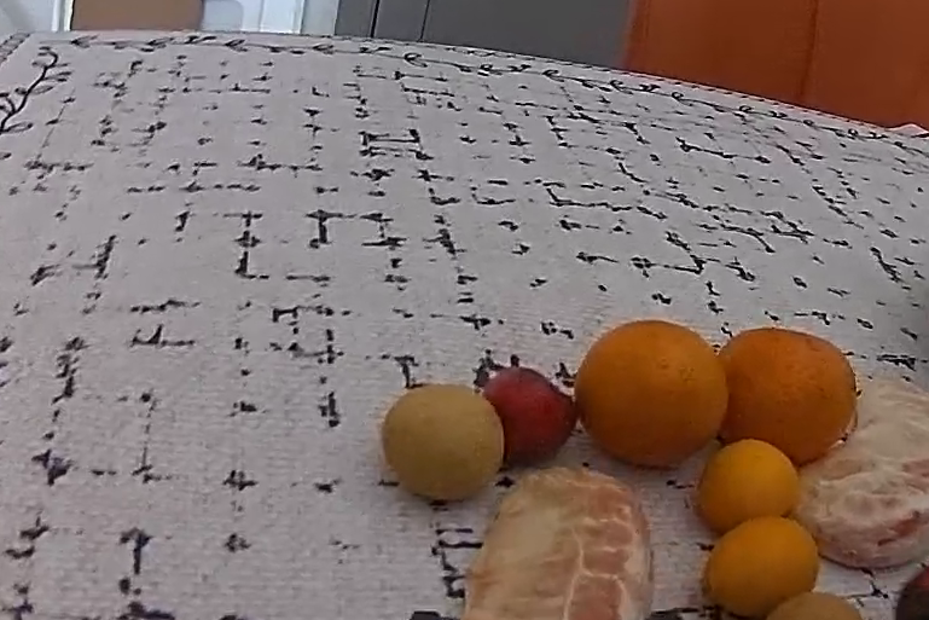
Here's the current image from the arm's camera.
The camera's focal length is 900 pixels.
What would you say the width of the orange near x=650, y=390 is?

1.5 inches.

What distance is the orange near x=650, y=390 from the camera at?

8.4 inches.

